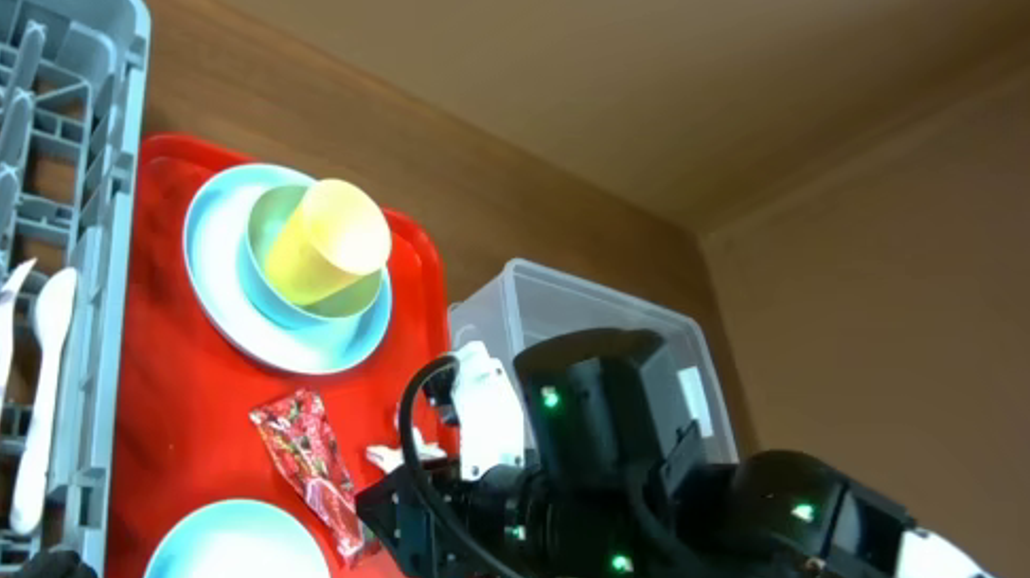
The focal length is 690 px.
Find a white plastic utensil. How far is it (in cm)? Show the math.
Position in the image: (56, 299)
Endpoints: (20, 532), (58, 274)
Size in the image = √((58 - 20)² + (532 - 274)²) = 261 px
True size ≈ 14.8 cm
Depth = focal length × true size / size in the image = 690 × 14.8 / 261 = 39.1 cm
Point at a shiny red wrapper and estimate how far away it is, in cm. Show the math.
Position in the image: (291, 424)
Endpoints: (280, 399), (360, 558)
Size in the image = √((360 - 280)² + (558 - 399)²) = 178 px
True size ≈ 12.9 cm
Depth = focal length × true size / size in the image = 690 × 12.9 / 178 = 50.0 cm
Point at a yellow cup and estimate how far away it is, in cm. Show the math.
Position in the image: (333, 244)
Endpoints: (280, 292), (372, 200)
Size in the image = √((372 - 280)² + (292 - 200)²) = 130 px
True size ≈ 9.7 cm
Depth = focal length × true size / size in the image = 690 × 9.7 / 130 = 51.5 cm
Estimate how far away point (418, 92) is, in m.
0.764
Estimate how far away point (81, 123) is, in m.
0.481
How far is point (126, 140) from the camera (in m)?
0.404
